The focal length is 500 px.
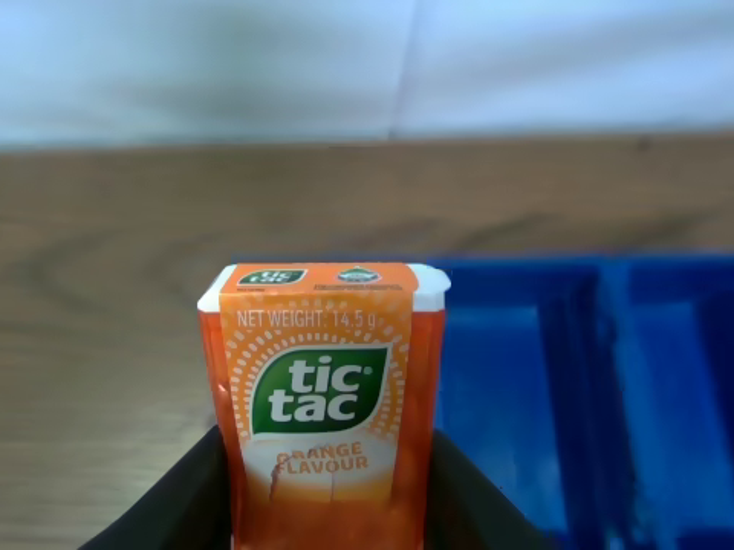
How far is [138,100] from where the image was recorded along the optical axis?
29.8cm

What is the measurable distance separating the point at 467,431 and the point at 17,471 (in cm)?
28.2

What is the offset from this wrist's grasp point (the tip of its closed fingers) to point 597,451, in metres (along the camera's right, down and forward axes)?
(0.131, 0.058, 0.179)

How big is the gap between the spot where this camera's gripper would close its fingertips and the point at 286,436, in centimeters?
2.0

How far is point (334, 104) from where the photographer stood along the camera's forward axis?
314 mm

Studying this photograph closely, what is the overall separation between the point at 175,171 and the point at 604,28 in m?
0.289

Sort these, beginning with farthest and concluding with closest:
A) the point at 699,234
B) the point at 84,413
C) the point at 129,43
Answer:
the point at 699,234 → the point at 84,413 → the point at 129,43

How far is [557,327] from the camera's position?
320 millimetres

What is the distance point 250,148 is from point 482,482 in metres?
0.343

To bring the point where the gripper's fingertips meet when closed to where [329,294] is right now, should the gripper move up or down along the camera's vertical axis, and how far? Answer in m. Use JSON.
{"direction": "up", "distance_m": 0.033}

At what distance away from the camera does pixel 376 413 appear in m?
0.079

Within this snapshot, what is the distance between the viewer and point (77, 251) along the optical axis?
0.335 metres

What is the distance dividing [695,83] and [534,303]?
0.164 metres

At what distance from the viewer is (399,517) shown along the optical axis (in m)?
0.084

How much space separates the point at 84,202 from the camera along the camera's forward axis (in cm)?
34.8

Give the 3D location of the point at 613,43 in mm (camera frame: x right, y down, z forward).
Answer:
(134, -127, 285)

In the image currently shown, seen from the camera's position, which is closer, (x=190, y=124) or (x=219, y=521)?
(x=219, y=521)

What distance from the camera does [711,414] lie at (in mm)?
331

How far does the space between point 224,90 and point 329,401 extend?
0.875 feet

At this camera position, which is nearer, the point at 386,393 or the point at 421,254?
the point at 386,393

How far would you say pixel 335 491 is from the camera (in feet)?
0.269

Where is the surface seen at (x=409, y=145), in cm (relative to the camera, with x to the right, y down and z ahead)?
(3.1, -9.9, 38.5)

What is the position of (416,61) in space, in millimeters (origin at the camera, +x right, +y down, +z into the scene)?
(27, -121, 284)

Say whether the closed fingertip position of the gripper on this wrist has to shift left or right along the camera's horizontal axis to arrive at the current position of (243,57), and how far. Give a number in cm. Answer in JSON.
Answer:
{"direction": "left", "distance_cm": 5.9}

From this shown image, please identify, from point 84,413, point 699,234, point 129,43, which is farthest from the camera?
point 699,234

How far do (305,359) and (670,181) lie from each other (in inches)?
15.88

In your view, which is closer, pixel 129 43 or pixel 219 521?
pixel 219 521
